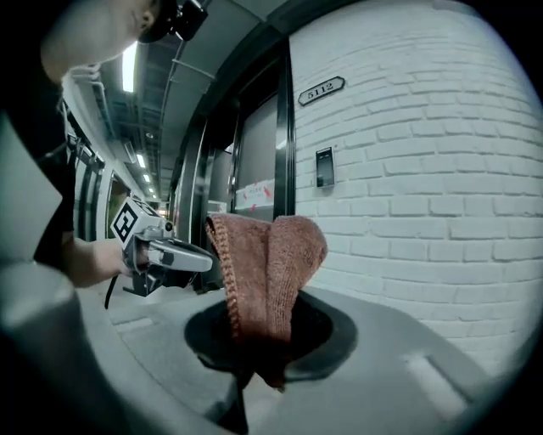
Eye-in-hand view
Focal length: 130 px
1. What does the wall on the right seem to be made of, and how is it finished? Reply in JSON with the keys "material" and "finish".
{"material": "brick", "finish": "white paint"}
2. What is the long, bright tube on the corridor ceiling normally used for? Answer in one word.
Lighting
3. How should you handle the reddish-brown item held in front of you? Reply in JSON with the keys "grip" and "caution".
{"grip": "pinch the fabric firmly enough that it doesn't slip", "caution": "avoid snagging or pulling the fibres, and keep loose ends from catching on things"}
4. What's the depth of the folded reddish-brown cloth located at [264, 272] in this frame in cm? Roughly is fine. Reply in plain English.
Around 7 centimeters.
